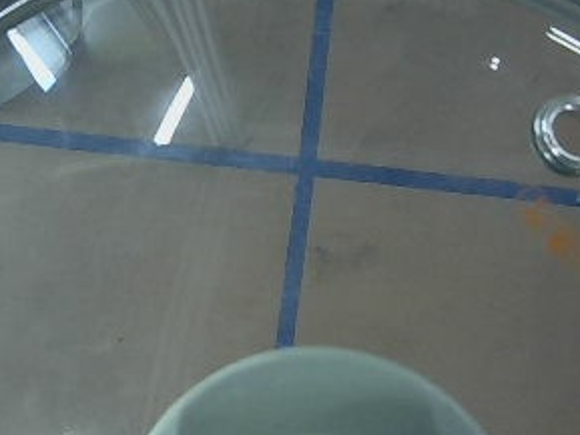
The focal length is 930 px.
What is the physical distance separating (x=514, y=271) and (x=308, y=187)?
0.416 feet

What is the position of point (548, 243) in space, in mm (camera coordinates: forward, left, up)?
(526, -144, -14)

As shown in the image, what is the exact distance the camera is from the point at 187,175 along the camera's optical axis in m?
0.47

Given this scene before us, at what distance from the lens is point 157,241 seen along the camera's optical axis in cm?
45.0

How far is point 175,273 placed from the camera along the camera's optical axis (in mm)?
452

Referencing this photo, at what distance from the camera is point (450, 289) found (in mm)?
529

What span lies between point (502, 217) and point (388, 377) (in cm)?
37.9

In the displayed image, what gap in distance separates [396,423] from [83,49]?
118 mm

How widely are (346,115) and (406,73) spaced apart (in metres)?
0.04

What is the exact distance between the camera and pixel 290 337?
515mm

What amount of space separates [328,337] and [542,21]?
342 mm

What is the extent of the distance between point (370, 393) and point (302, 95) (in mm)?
353

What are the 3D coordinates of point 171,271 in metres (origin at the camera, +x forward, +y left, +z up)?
(0.450, 0.057, -0.026)

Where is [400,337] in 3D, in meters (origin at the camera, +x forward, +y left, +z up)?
(0.529, -0.061, -0.067)

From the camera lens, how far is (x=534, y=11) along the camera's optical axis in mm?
198

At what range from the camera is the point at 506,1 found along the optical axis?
198mm

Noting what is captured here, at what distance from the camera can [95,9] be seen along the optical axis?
206 millimetres

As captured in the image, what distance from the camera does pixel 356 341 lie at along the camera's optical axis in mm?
525
